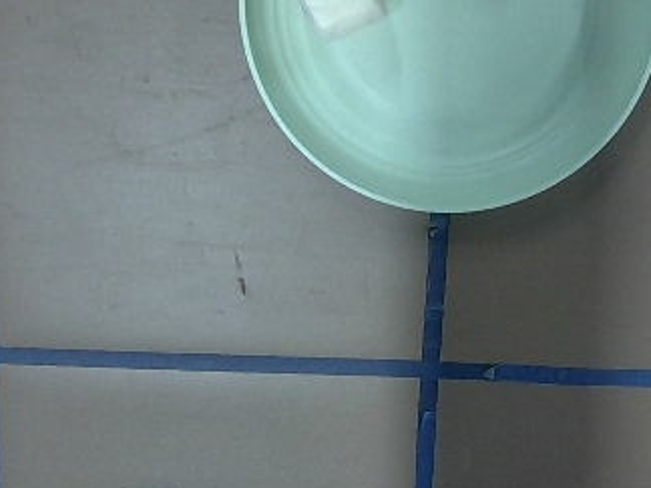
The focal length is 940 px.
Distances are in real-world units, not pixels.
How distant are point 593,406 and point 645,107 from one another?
6.59 inches

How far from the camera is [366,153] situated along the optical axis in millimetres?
456

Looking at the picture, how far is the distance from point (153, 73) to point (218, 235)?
89 millimetres

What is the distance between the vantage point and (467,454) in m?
0.526

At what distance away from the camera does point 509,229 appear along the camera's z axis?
0.481 meters

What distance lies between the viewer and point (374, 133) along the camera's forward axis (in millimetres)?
457

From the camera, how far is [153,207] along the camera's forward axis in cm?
48.8

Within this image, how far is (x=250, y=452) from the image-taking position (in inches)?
20.92

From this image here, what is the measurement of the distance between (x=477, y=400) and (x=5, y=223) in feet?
0.871

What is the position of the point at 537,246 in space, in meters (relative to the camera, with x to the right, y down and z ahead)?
(0.110, 0.001, 0.484)

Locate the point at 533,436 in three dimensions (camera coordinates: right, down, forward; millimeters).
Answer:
(115, 106, 520)

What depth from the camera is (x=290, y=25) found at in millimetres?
436

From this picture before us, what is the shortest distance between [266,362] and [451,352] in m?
0.099

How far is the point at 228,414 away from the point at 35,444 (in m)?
0.108

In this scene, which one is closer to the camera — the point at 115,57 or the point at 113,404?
the point at 115,57

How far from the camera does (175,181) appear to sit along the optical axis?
19.01 inches

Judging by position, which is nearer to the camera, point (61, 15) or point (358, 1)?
point (358, 1)

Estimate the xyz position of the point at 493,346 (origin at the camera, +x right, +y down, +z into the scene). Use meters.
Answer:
(0.090, 0.055, 0.504)

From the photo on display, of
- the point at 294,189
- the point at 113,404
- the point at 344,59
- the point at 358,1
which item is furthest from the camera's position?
the point at 113,404

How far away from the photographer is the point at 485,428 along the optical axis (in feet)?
1.705

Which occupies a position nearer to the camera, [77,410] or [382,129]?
[382,129]

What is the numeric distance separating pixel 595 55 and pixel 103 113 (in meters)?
0.243

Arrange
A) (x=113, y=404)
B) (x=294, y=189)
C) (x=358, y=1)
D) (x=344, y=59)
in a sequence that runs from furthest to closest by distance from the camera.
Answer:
(x=113, y=404) → (x=294, y=189) → (x=344, y=59) → (x=358, y=1)
